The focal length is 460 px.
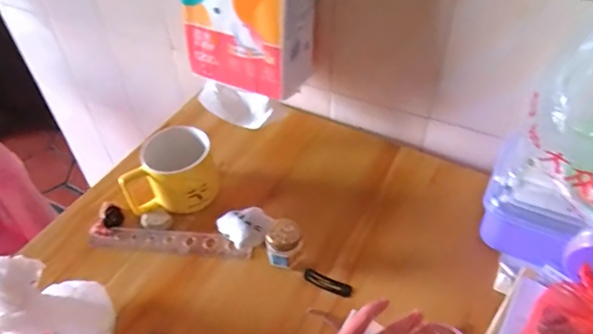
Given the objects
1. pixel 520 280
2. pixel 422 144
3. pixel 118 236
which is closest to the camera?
pixel 520 280

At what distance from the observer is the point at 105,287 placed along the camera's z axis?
54.9 cm

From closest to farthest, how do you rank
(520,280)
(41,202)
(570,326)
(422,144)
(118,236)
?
(570,326), (520,280), (118,236), (422,144), (41,202)

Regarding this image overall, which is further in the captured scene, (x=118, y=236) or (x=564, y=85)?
(x=118, y=236)

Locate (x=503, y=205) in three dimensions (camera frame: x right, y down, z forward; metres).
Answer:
(0.225, 0.042, 0.504)

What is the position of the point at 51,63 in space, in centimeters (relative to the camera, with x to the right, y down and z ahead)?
(-61.5, -26.0, 116.7)

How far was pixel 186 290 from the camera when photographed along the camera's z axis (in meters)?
0.539

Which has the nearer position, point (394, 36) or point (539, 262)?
point (539, 262)

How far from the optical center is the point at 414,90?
0.642 m

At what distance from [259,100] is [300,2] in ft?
0.542

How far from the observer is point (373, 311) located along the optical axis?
418 millimetres

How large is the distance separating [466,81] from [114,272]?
1.644ft

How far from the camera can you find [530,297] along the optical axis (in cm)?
47.7

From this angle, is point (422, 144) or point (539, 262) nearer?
point (539, 262)

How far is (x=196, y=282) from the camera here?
1.790ft

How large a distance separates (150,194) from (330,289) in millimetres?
289

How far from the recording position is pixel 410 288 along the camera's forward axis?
539 millimetres

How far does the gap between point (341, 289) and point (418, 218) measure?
0.142m

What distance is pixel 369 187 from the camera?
640mm

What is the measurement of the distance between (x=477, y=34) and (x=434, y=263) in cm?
27.7

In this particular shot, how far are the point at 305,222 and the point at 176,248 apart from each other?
166 mm

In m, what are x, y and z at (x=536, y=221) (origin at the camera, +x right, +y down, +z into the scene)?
(0.252, 0.057, 0.489)

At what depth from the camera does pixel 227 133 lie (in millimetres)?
714
